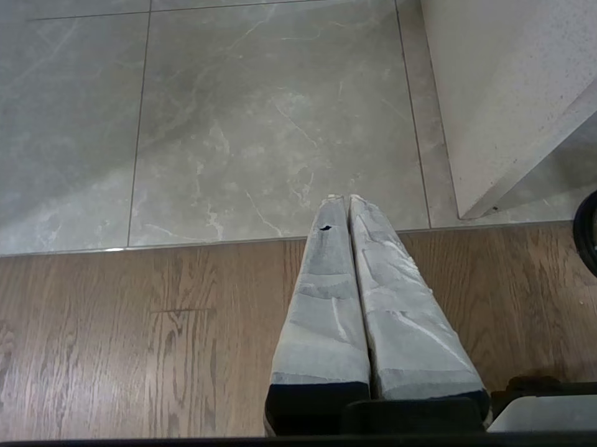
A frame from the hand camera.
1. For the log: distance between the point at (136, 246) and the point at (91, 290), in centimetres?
11.9 centimetres
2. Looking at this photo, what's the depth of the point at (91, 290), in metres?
0.799 metres
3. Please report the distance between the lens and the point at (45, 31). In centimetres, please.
102.6 centimetres
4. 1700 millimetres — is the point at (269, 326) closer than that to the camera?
Yes
